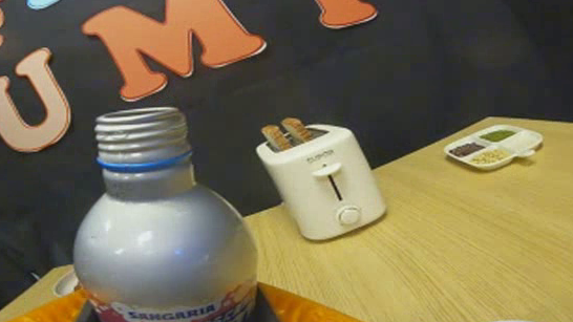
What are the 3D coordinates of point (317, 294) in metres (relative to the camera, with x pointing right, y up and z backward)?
(0.039, -0.145, -0.314)

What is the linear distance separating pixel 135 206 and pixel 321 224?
1.123ft

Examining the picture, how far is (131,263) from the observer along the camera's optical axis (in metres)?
0.09

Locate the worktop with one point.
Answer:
(494, 239)

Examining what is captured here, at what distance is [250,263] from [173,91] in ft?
1.98

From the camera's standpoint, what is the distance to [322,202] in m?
0.41

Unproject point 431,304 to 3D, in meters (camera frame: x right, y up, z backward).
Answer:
(0.130, -0.125, -0.240)

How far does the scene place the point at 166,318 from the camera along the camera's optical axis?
9.3 cm

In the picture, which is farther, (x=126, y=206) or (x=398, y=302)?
(x=398, y=302)

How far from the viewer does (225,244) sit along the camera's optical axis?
10.3cm

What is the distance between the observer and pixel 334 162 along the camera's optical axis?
0.41 meters

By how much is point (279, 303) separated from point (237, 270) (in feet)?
0.10

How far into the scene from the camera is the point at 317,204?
0.41 metres

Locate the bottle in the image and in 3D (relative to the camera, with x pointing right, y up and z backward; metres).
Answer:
(167, 271), at (-0.033, -0.037, -0.090)

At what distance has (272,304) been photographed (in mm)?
120

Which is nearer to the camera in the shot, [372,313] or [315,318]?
[315,318]

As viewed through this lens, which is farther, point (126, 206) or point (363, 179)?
point (363, 179)

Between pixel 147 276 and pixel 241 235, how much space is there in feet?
0.12

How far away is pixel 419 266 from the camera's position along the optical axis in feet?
0.98
